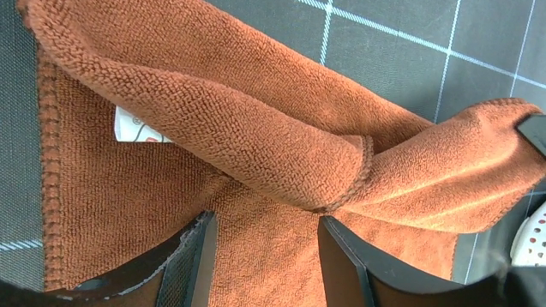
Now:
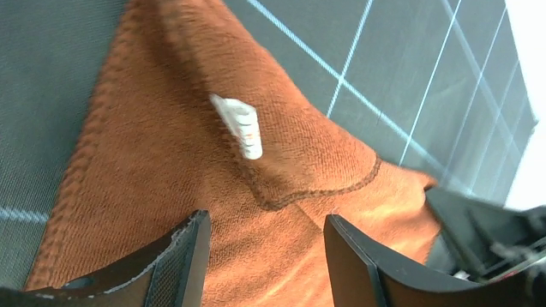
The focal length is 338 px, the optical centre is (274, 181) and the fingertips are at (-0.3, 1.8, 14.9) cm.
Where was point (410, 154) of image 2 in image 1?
[453, 70]
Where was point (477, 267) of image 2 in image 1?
out of view
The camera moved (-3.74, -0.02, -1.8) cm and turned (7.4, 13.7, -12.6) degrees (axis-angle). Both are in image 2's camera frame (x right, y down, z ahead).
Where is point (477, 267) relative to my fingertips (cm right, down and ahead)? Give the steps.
In image 1: out of view, so can't triangulate
Depth by eye ≈ 26.7 cm
Right of the camera ≈ 16.3 cm
Down from the camera ≈ 6.9 cm
From the fingertips = (right, down, depth) - fingertips = (16.3, 6.9, 26.7) - (-0.3, 1.8, 14.9) = (16.6, 5.1, 11.8) cm
If I closed now, would that point be between the fingertips? no
